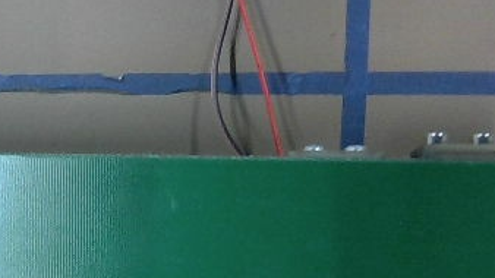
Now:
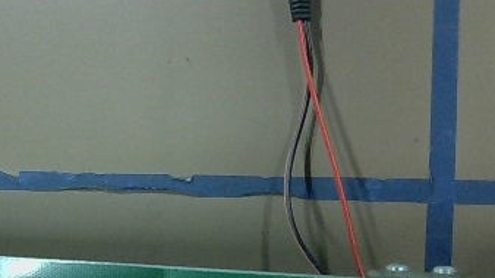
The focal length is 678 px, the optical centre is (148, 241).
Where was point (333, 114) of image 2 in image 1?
[256, 11]
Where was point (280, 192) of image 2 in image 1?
[207, 88]
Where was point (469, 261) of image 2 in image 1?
[380, 145]
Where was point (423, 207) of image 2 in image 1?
[339, 98]
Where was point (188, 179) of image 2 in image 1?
[119, 77]
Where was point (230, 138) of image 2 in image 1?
[158, 36]
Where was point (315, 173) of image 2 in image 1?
[240, 69]
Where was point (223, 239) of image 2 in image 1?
[154, 135]
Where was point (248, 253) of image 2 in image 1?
[177, 148]
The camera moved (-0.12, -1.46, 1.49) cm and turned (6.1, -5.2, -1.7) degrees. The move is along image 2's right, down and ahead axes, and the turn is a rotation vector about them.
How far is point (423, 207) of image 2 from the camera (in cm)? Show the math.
Match in image 1: (339, 98)
Lens distortion: small
Without the rotation = (339, 98) rotated by (-6.1, 5.2, 1.7) degrees = (407, 176)
Parallax in y = 176 - 207 = -31 px
Pixels from centre = 176 - 241 = -65 px
Depth = (focal length · move down - pixels from centre · move ahead) / parallax = (678 · (-1.46) - (-65) · 1.49) / (-31) = (-989.88 - (-96.85)) / (-31) = -893.03 / (-31) = 28.8 cm
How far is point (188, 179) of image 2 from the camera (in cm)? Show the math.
Match in image 1: (119, 77)
Lens distortion: small
Without the rotation = (119, 77) rotated by (-6.1, 5.2, 1.7) degrees = (184, 152)
Parallax in y = 152 - 179 = -27 px
Pixels from centre = 152 - 241 = -89 px
Depth = (focal length · move down - pixels from centre · move ahead) / parallax = (678 · (-1.46) - (-89) · 1.49) / (-27) = (-989.88 - (-132.61)) / (-27) = -857.27 / (-27) = 31.8 cm
